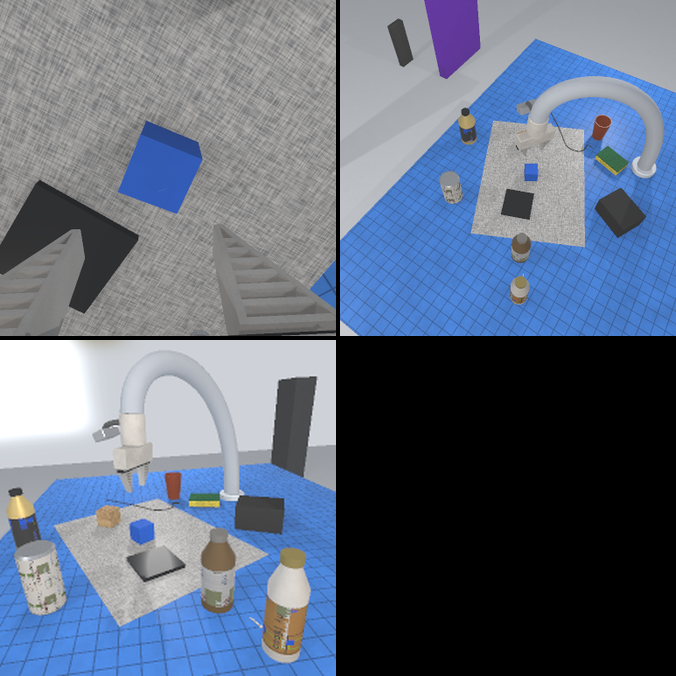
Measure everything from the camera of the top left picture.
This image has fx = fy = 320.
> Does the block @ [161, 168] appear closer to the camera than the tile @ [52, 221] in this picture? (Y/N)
Y
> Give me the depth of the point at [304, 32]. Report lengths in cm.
Roughly 24.0 cm
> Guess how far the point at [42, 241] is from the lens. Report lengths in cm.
Roughly 29.8 cm
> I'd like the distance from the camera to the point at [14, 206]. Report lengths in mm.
Roughly 296 mm
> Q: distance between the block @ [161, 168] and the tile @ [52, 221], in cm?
Roughly 12.4 cm
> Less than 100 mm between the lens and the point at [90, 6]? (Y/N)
N
